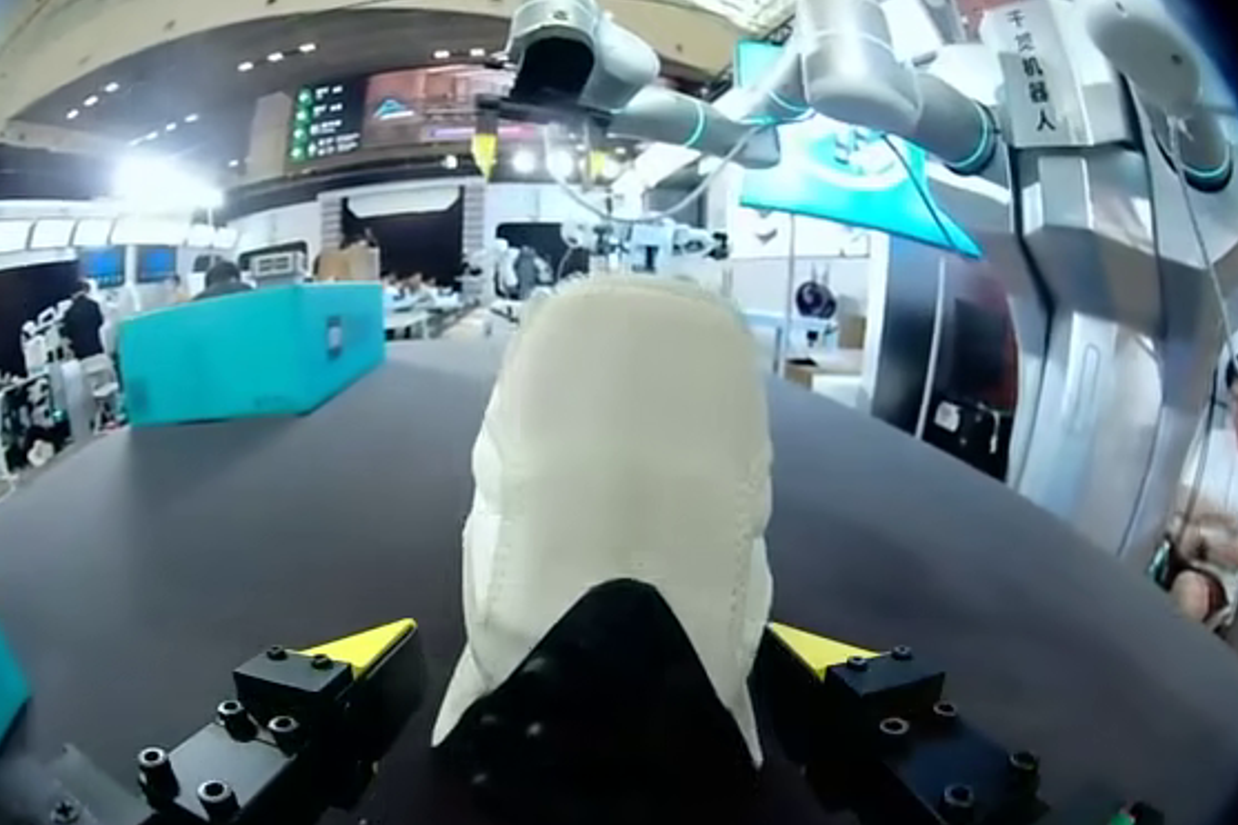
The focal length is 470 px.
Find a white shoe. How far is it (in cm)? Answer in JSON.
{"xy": [623, 456], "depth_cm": 7.3}
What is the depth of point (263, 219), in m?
4.471
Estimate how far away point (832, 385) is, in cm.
189.6
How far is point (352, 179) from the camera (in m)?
4.645
